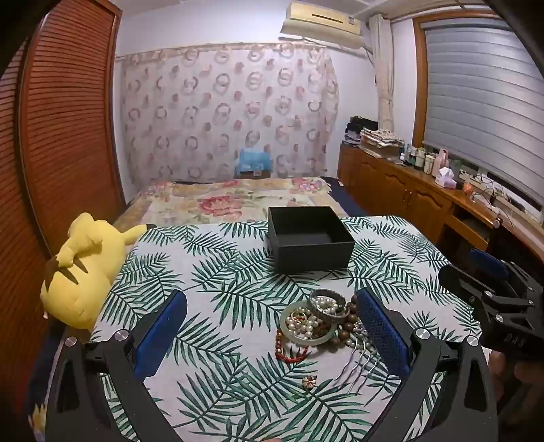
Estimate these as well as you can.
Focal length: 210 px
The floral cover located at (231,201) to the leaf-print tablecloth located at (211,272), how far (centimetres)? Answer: 96.7
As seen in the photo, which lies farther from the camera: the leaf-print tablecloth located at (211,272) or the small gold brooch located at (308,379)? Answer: leaf-print tablecloth
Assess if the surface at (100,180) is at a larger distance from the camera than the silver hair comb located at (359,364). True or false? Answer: True.
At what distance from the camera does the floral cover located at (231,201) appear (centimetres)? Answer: 125.4
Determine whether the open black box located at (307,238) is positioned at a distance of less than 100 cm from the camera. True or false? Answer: True.
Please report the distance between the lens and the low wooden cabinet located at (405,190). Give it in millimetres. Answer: 1335
